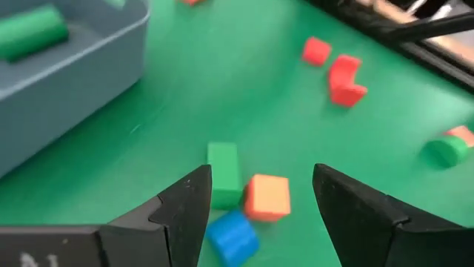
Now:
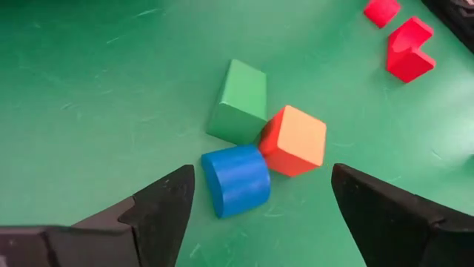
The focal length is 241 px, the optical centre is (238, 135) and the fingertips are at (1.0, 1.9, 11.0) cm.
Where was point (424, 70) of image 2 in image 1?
[359, 97]
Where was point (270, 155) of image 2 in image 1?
[252, 214]
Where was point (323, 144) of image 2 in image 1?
[288, 196]
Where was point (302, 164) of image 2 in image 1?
[275, 216]
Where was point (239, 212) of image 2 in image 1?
[240, 262]
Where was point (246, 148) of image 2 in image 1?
[233, 215]
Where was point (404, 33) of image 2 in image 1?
[337, 69]
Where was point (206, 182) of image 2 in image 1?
[211, 248]
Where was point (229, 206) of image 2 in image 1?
[232, 261]
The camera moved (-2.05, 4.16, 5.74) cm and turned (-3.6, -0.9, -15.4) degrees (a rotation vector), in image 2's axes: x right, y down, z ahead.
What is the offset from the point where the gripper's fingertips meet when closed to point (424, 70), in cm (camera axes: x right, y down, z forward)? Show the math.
Match in image 1: (359, 97)
Lens distortion: small
Corrected for the turn = (359, 97) rotated by (3.6, 0.9, 15.4) degrees = (373, 116)
Disparity in x = 373 - 424 = -51 px
Pixels from centre = 373 - 238 = 135 px
Depth = (focal length * move right - pixels from centre * move ahead) / disparity = (241 * (-2.05) - 135 * 5.74) / (-51) = (-494.05 - 774.9) / (-51) = -1268.95 / (-51) = 24.9 cm
Right of the camera ≈ 19.5 cm
Down from the camera ≈ -6.9 cm
Offset = (right, down, depth) - fingertips = (19.5, -6.9, 24.9) - (1.0, 1.9, 11.0) = (18.5, -8.8, 13.9) cm
If I closed now, would that point be between the fingertips? no
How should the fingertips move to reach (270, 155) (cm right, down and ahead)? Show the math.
Match in image 1: (252, 214)
Lens distortion: small
Corrected for the turn = (252, 214) rotated by (3.6, 0.9, 15.4) degrees = (236, 199)
Disparity in y = 199 - 155 = 44 px
Pixels from centre = 199 - 135 = 64 px
Depth = (focal length * move down - pixels from centre * move ahead) / disparity = (241 * 4.16 - 64 * 5.74) / 44 = (1002.56 - 367.36) / 44 = 635.2 / 44 = 14.4 cm
Right of the camera = (x - centre x) * depth / focal length = (270 - 238) * 14.4 / 241 = 1.9 cm
Down from the camera = (y - centre y) * depth / focal length = (155 - 135) * 14.4 / 241 = 1.2 cm
Offset = (right, down, depth) - fingertips = (1.9, 1.2, 14.4) - (1.0, 1.9, 11.0) = (0.9, -0.7, 3.4) cm
If I closed now, would that point be between the fingertips? no
